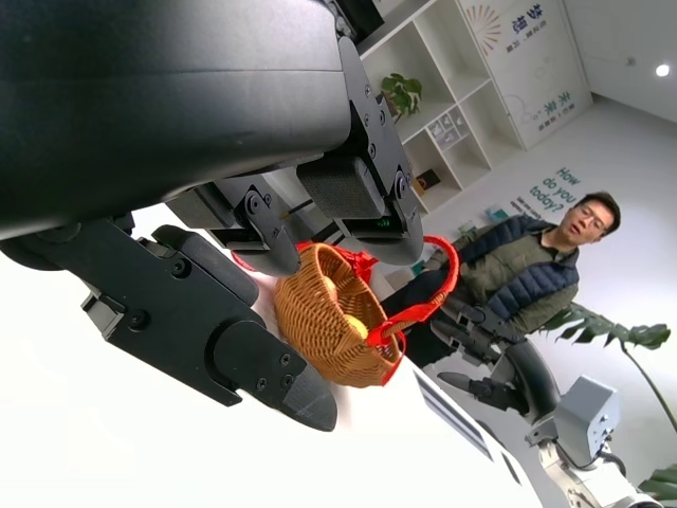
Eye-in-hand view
### Does the point at [434, 28] lie beyond 2.5 metres of the camera?
Yes.

### what depth is the person at
Give it in metres. Roughly is fine. Tell me briefly.
Roughly 2.0 metres from the viewpoint.

